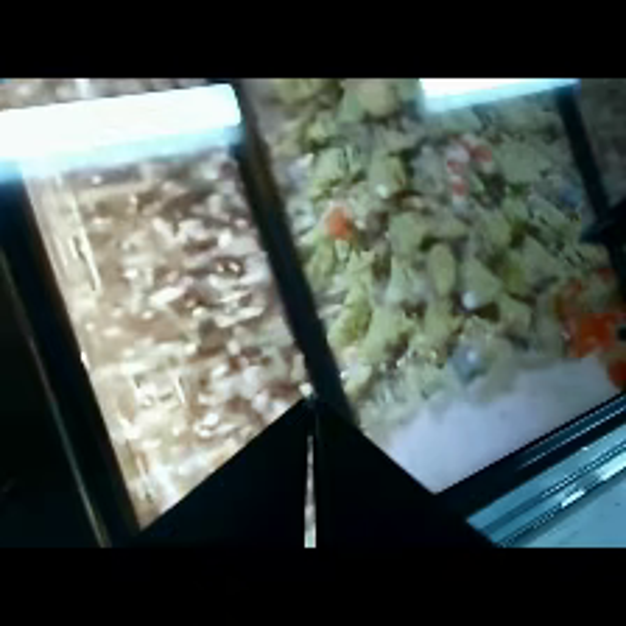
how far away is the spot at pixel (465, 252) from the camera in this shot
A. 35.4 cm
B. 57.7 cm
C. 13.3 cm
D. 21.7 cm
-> B. 57.7 cm
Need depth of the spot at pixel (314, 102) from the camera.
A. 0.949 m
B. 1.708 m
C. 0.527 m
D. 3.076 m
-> C. 0.527 m
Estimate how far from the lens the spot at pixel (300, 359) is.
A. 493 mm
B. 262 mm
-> A. 493 mm
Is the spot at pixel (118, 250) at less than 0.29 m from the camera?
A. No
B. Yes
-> A. No
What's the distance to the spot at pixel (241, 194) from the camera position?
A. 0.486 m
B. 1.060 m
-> A. 0.486 m
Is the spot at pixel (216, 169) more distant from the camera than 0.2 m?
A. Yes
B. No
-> A. Yes
